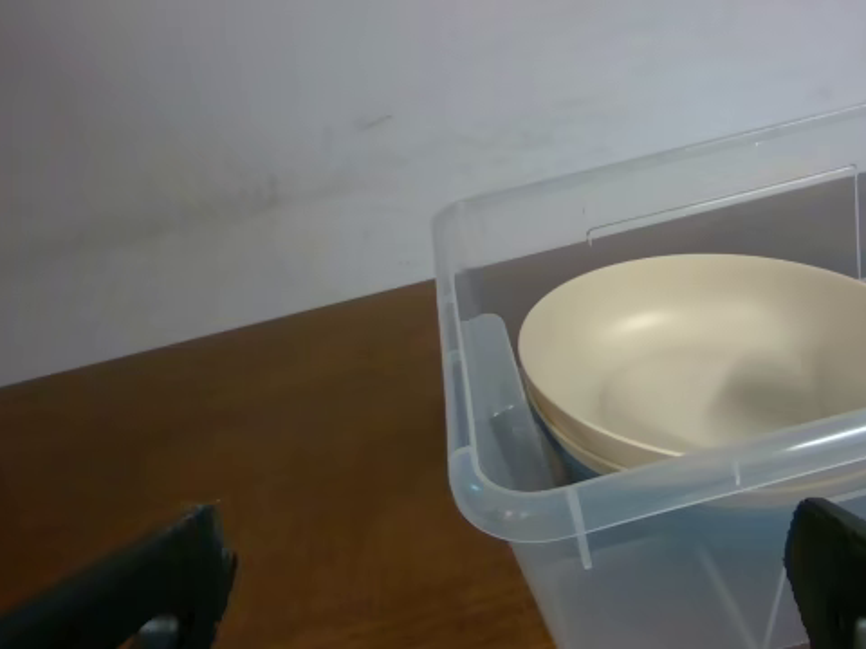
Operator: Must the end effector translate rightward to align with the cream bowl at (727, 368)? Return a boolean.
Robot: True
Operator: What's the remaining forward stroke to the cream bowl at (727, 368)? No need to be exact. Tell me briefly.
Robot: Approximately 0.23 m.
